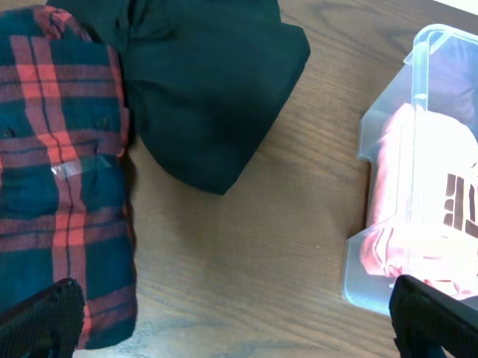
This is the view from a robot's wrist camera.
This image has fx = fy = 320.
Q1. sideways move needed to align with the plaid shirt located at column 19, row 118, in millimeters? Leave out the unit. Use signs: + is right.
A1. -177

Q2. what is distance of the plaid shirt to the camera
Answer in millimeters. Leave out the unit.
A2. 270

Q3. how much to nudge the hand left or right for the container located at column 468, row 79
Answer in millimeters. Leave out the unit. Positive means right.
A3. 242

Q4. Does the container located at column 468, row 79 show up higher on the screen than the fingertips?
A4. yes

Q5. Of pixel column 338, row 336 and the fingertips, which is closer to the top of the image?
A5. the fingertips

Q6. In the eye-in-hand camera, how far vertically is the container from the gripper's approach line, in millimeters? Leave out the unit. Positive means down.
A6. -21

